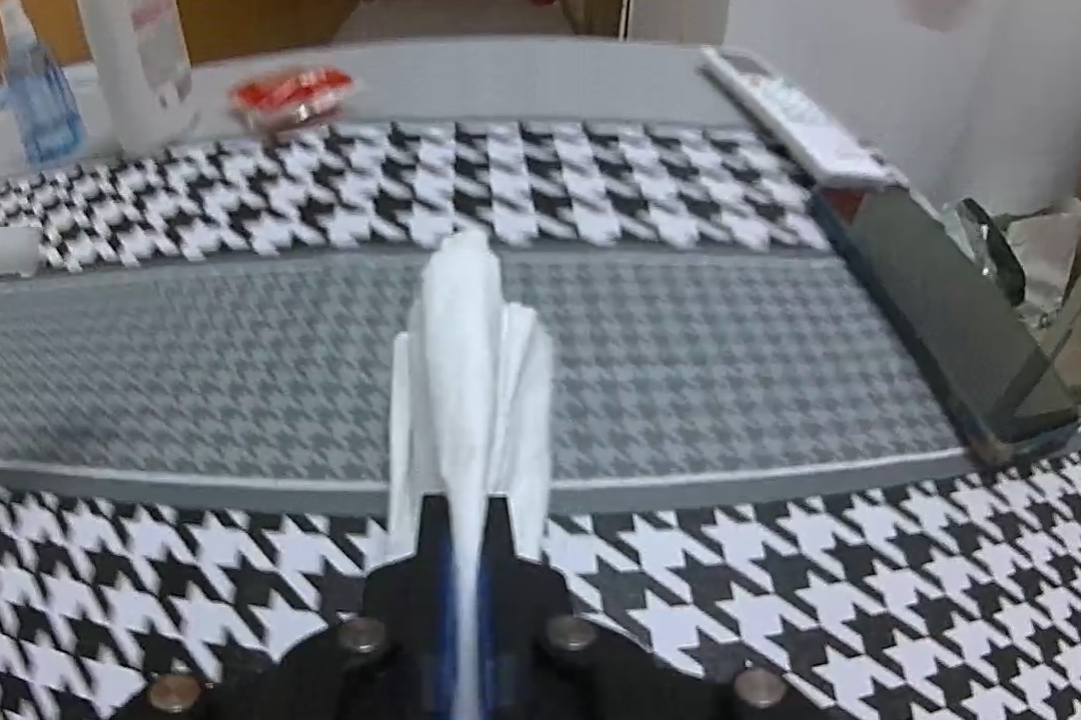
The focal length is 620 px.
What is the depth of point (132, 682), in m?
0.130
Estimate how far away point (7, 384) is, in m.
0.206
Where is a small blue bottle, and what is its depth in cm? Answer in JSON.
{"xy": [36, 83], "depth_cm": 31.9}
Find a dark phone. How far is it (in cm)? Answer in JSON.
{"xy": [987, 367], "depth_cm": 17.8}
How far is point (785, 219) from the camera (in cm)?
26.3
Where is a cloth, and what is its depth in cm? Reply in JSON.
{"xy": [474, 358], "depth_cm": 13.1}
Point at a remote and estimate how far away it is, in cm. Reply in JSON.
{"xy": [837, 160], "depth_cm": 27.5}
